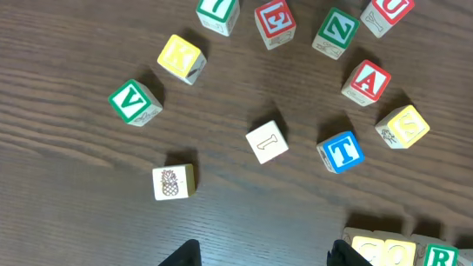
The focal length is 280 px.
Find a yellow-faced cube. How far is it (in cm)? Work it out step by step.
Position in the image: (183, 60)
Edge pixels: (164, 48), (201, 71)
Apparent size = √((201 - 164)² + (71 - 48)²) = 44 px
Physical size ≈ 3.9 cm
Distance = focal length × physical size / apparent size = 280 × 3.9 / 44 = 24.8 cm
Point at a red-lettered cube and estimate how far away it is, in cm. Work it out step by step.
Position in the image: (366, 83)
Edge pixels: (355, 101), (377, 66)
Apparent size = √((377 - 355)² + (101 - 66)²) = 41 px
Physical size ≈ 3.7 cm
Distance = focal length × physical size / apparent size = 280 × 3.7 / 41 = 25.3 cm
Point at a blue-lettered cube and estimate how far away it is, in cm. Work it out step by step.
Position in the image: (341, 152)
Edge pixels: (324, 161), (358, 144)
Apparent size = √((358 - 324)² + (161 - 144)²) = 38 px
Physical size ≈ 3.4 cm
Distance = focal length × physical size / apparent size = 280 × 3.4 / 38 = 25.1 cm
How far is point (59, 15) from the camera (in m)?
0.283
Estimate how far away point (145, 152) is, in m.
0.286
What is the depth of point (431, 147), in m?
0.289
